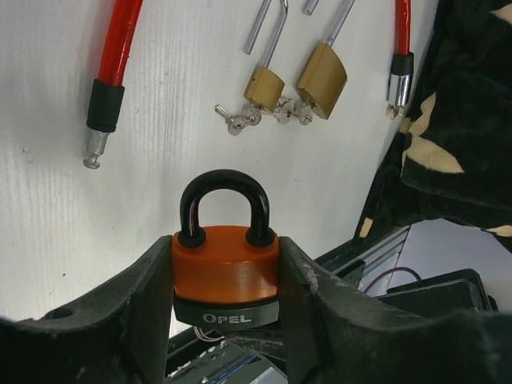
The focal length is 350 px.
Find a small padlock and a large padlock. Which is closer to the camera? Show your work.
Small padlock: at (321, 82), depth ~ 30.7 cm
Large padlock: at (224, 265), depth ~ 12.3 cm
Compare the depths: 12.3 < 30.7
Answer: large padlock
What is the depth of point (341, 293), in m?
0.09
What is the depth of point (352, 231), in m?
0.53
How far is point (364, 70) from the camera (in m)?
0.38
